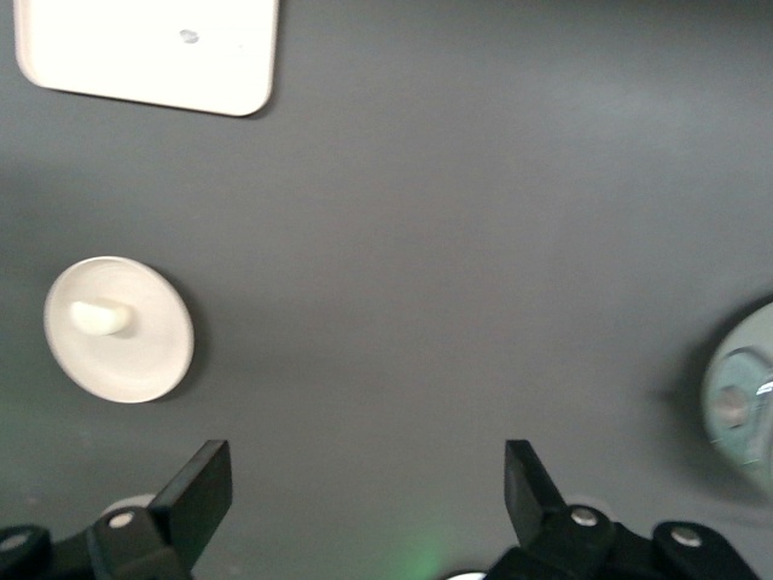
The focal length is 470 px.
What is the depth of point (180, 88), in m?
0.55
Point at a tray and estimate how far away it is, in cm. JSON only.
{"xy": [145, 54], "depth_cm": 54.1}
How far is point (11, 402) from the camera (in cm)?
66.5
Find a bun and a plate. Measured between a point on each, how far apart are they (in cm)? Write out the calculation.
Bun: at (99, 317), depth: about 57.5 cm
Plate: at (145, 349), depth: about 61.8 cm
Gap across the image: about 5.8 cm
Depth gap = 61.8 - 57.5 = 4.3 cm
Total distance = sqrt(gap across the image^2 + depth gap^2) = sqrt(5.8^2 + 4.3^2) = 7.2 cm
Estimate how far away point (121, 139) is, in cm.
56.7
